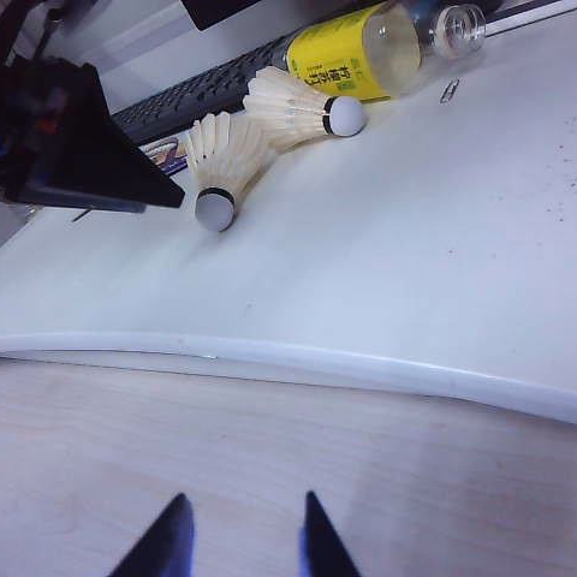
Give the along-axis distance from the fingertip plane to the shuttlecock at 296,113. Around 13 in forward.
